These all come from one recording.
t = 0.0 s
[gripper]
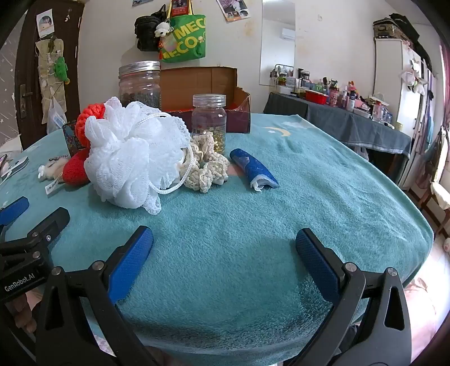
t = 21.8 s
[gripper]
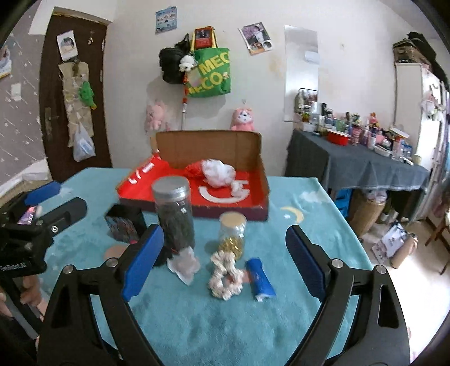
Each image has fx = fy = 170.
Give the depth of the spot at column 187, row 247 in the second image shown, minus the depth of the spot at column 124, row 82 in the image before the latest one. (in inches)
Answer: 4.5 inches
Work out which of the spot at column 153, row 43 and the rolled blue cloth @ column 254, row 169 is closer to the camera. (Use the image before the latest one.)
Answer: the rolled blue cloth @ column 254, row 169
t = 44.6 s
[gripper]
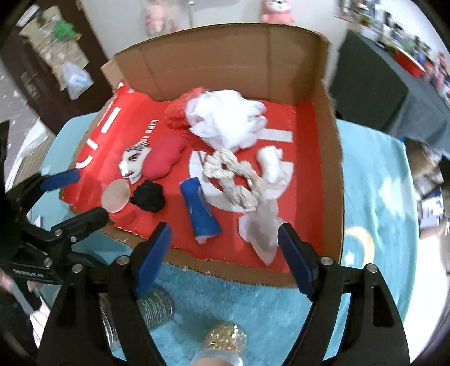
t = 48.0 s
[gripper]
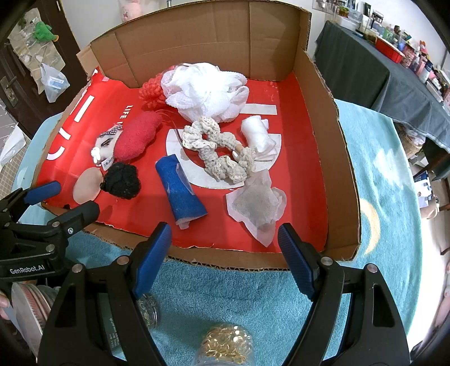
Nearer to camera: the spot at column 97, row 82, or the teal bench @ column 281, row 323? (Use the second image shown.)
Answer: the teal bench @ column 281, row 323
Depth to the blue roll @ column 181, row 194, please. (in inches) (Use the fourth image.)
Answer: ~5.9 inches
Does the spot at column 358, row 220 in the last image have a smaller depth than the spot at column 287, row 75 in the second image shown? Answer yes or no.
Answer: yes
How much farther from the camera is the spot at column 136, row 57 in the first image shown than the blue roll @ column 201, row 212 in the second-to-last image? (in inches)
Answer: 34.1 inches
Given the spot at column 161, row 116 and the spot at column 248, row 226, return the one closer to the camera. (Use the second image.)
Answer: the spot at column 248, row 226
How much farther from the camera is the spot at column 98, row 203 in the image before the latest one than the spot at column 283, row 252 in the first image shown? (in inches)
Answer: 4.8 inches
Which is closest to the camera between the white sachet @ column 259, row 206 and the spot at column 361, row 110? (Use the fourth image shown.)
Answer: the white sachet @ column 259, row 206
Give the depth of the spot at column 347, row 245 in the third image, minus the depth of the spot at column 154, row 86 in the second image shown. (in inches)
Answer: -44.4 inches
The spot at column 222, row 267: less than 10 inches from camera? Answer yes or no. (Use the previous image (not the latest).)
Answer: yes
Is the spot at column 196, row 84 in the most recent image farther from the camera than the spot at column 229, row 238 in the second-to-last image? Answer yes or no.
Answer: no
